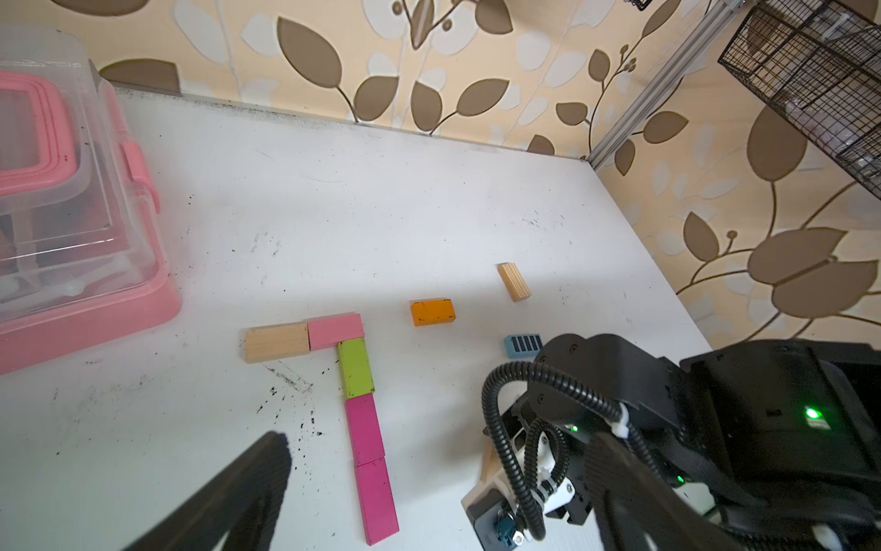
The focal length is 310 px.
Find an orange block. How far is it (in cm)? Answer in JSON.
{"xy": [429, 312], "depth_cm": 41.0}
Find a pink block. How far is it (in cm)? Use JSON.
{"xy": [371, 475], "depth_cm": 29.6}
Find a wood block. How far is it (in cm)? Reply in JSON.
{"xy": [276, 341], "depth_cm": 32.4}
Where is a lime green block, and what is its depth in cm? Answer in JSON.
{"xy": [353, 349], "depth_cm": 34.8}
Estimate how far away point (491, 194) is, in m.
0.615
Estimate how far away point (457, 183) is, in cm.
59.2
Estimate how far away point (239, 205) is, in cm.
40.4
